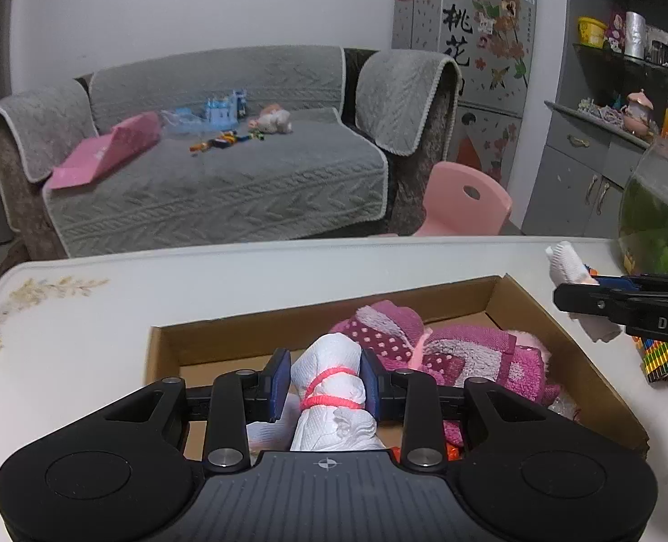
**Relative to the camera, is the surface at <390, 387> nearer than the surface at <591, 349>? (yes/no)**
Yes.

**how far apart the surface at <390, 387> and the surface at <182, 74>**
A string stretched from the surface at <390, 387> to the surface at <182, 74> would measure 1543 millimetres.

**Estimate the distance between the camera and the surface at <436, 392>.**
Measured from the camera, the surface at <436, 392> is 88 millimetres away.

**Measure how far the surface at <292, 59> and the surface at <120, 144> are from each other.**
The distance of the surface at <292, 59> from the surface at <120, 144> is about 817 millimetres.

